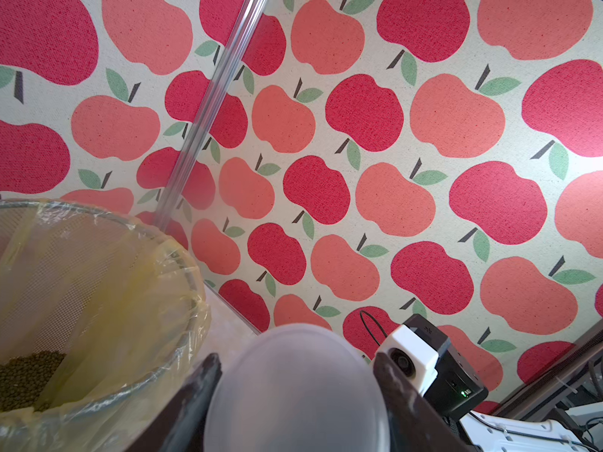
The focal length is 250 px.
Question: At what distance from the camera does the spot at pixel (389, 22) appear?
[a] 54.9 centimeters
[b] 36.2 centimeters
Answer: a

Question: Is the spot at pixel (401, 84) at less than 40 centimeters from the camera?
[a] No
[b] Yes
Answer: a

Question: Work out how far the spot at pixel (30, 276) is from the camera's viewpoint.
[a] 86.0 centimeters
[b] 50.4 centimeters
[c] 29.6 centimeters
[d] 17.3 centimeters
Answer: c

Question: What's the distance from my viewpoint to the spot at pixel (130, 382)?
[a] 4.8 centimeters
[b] 9.8 centimeters
[c] 19.9 centimeters
Answer: c

Question: Let me know the depth of the spot at pixel (583, 386).
[a] 52.8 centimeters
[b] 106.8 centimeters
Answer: a

Question: I want the one farther from the camera, the spot at pixel (52, 239) or the spot at pixel (548, 168).
[a] the spot at pixel (548, 168)
[b] the spot at pixel (52, 239)
Answer: a

